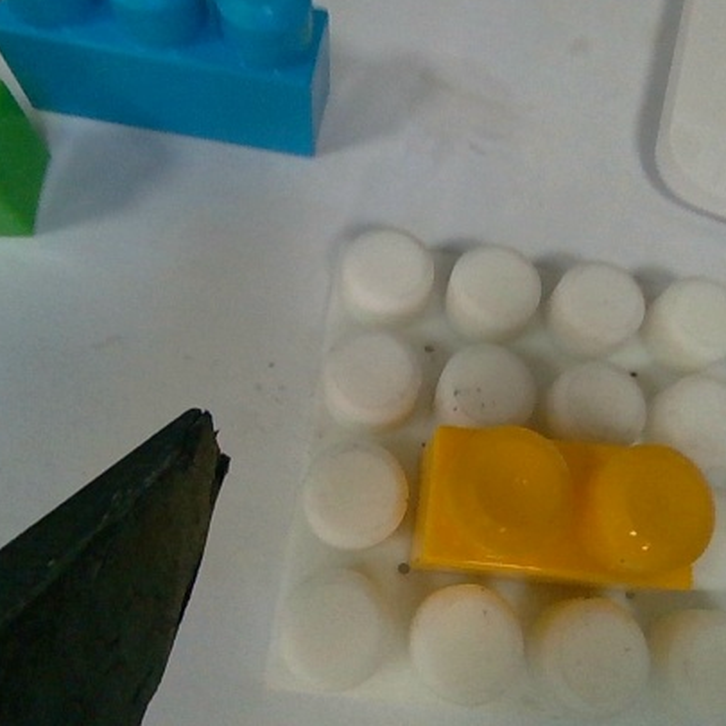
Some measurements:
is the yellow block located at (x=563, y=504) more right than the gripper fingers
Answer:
yes
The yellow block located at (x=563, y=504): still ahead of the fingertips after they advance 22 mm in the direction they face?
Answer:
yes
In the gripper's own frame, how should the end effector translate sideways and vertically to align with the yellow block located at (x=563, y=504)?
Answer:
right 17 mm, then down 46 mm
